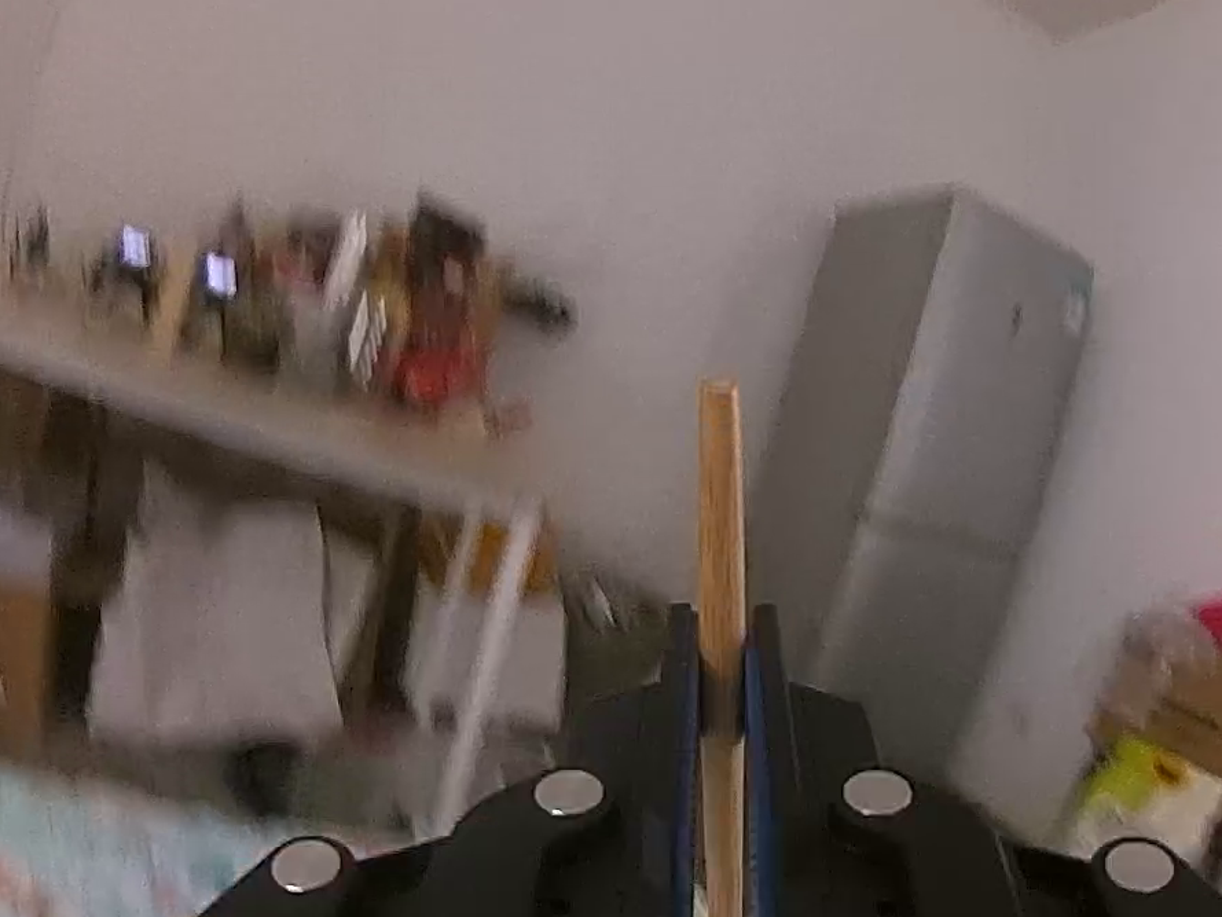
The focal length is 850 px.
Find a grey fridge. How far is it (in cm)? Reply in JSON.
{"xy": [905, 463], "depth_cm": 211.3}
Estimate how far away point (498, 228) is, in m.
2.227
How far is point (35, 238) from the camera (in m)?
1.226
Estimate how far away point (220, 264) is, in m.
1.355
